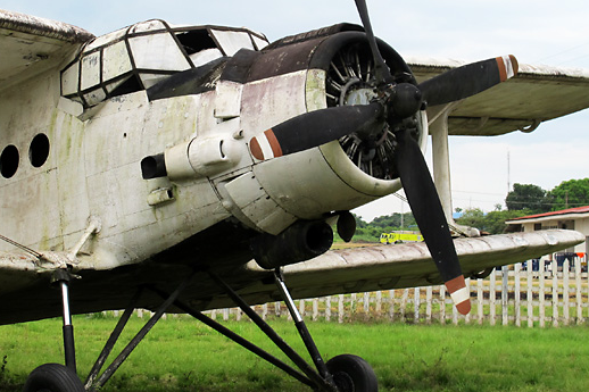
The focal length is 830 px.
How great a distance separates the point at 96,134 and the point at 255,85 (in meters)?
1.89

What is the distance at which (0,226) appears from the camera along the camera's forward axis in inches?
344

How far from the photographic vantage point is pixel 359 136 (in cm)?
679

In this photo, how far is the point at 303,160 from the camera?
669cm

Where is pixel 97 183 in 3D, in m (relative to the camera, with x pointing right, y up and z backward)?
(-1.90, 0.12, -7.87)

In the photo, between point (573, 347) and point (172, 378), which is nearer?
point (172, 378)

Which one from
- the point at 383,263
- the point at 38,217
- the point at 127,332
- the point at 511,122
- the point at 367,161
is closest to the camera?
the point at 367,161

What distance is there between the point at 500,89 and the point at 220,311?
1038cm

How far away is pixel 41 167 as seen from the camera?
8.43 meters

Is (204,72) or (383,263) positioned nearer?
(204,72)

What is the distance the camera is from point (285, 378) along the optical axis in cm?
1056

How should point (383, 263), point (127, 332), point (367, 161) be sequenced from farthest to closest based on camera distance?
point (127, 332) → point (383, 263) → point (367, 161)

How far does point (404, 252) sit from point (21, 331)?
9586 millimetres

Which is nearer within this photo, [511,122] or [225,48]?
[225,48]

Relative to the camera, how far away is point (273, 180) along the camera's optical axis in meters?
6.84

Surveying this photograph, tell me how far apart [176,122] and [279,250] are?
1.45 m

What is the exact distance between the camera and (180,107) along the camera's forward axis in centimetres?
730

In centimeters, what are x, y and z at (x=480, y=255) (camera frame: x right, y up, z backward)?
(226, -72, -1031)

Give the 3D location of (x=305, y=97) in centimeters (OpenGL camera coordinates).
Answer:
(9, 79, -663)

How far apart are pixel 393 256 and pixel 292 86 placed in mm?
3781

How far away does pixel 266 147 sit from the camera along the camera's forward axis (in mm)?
6541

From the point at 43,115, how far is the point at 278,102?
3071 mm

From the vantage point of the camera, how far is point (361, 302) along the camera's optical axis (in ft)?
61.8
